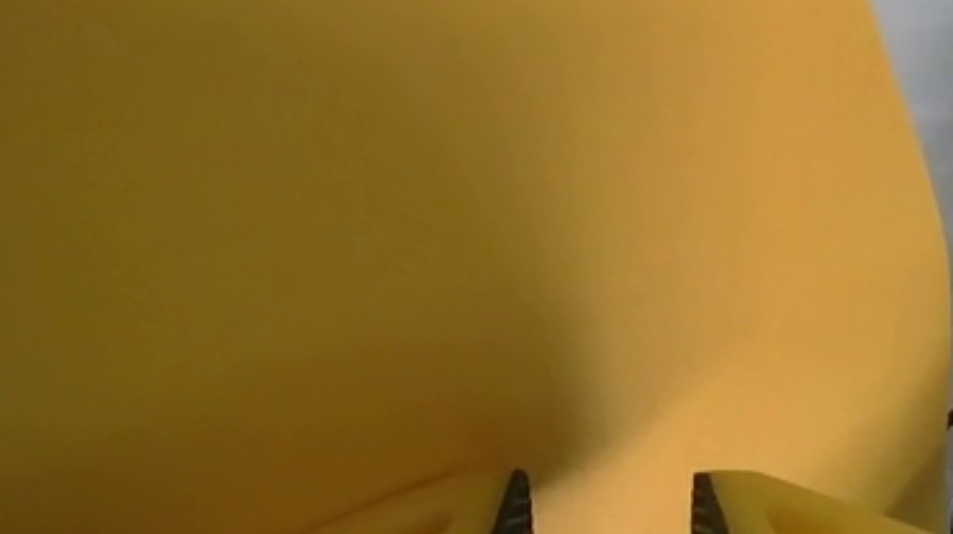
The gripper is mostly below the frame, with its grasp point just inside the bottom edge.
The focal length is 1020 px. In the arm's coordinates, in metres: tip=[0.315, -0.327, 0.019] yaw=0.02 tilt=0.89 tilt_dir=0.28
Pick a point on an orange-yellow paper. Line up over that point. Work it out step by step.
Orange-yellow paper: at (294, 37)
Where the gripper would land: (542, 479)
Error right in the image ≈ -0.023 m
Error up in the image ≈ 0.045 m
Image right, in the arm's axes = (cos(yaw), sin(yaw)) = (cos(0.02), sin(0.02)) = (1.000, 0.020)
Image up, in the arm's axes = (-sin(yaw), cos(yaw)) = (-0.020, 1.000)
Move = error right * image right + error up * image up = -0.023 * (1.000, 0.020) + 0.045 * (-0.020, 1.000) = (-0.024, 0.045) m
New position = tip + move = (0.315, -0.327) + (-0.024, 0.045) = (0.291, -0.282) m
Length of the move = sqrt((-0.024)^2 + 0.045^2) = 0.051 m
Lined up before the move (within 0.02 m)? 0.051 >= 0.02, so no
